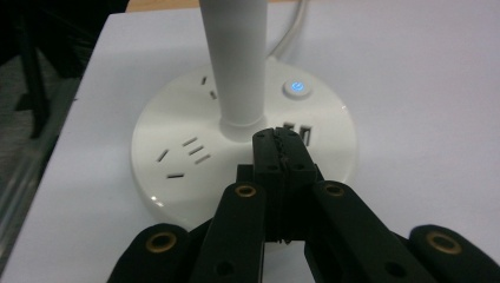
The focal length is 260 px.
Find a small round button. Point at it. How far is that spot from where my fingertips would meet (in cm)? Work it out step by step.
Where the fingertips would meet: at (271, 158), depth ≈ 11.4 cm
Small round button: at (297, 91), depth ≈ 14.6 cm
Ahead = object depth - fingertip depth = 14.6 - 11.4 = 3.2 cm
Right of the fingertips ≈ 1.8 cm
Down from the fingertips ≈ -3.6 cm
Distance = √(ahead² + right² + down²) = √(3.2² + 1.8² + (-3.6)²) = 5.1 cm
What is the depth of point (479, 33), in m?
0.232
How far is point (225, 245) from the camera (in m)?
0.054
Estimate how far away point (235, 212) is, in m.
0.064
